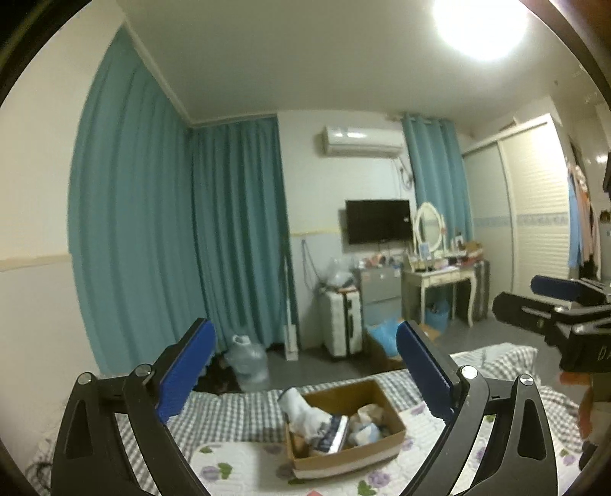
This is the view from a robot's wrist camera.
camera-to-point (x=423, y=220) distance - 2.30m
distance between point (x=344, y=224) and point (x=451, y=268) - 1.17m
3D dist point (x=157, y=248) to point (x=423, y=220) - 2.48m
